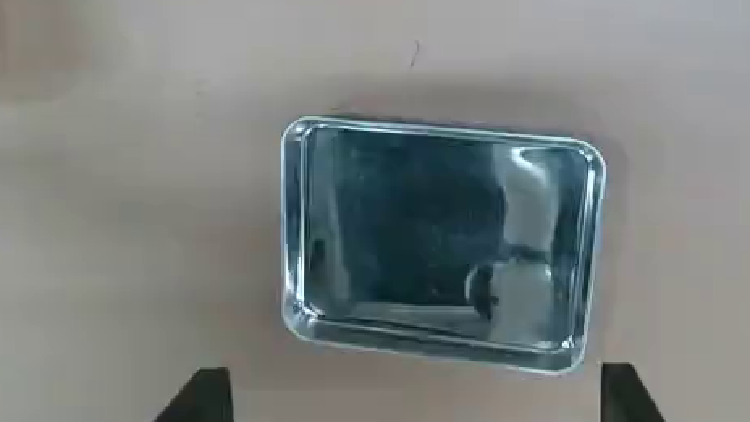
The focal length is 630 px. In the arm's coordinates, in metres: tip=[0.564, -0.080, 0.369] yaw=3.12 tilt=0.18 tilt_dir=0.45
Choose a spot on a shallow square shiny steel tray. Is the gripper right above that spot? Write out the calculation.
Shallow square shiny steel tray: at (440, 240)
Going straight down, the gripper lands at: (519, 129)
Offset right in the image ≈ -0.066 m
Offset up in the image ≈ -0.096 m
Image right, in the arm's axes = (cos(yaw), sin(yaw)) = (cos(3.12), sin(3.12)) = (-1.000, 0.022)
Image up, in the arm's axes = (-sin(yaw), cos(yaw)) = (-0.022, -1.000)
Move = offset right * image right + offset up * image up = -0.066 * (-1.000, 0.022) + (-0.096) * (-0.022, -1.000) = (0.068, 0.095) m
New position = tip + move = (0.564, -0.080) + (0.068, 0.095) = (0.632, 0.015) m
Length of the move = sqrt(0.068^2 + 0.095^2) = 0.117 m
Lined up (within 0.02 m)? 0.117 >= 0.02, so no
